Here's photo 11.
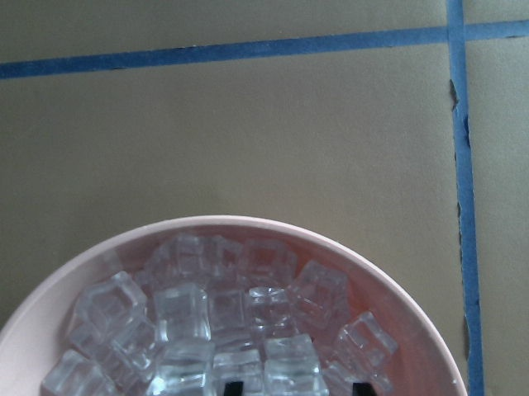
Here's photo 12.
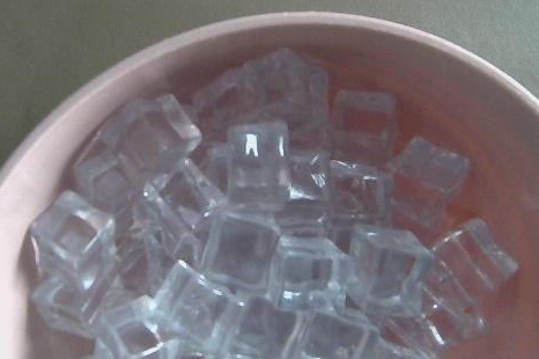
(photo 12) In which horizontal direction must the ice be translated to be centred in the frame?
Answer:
Left.
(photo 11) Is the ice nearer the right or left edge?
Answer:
Left.
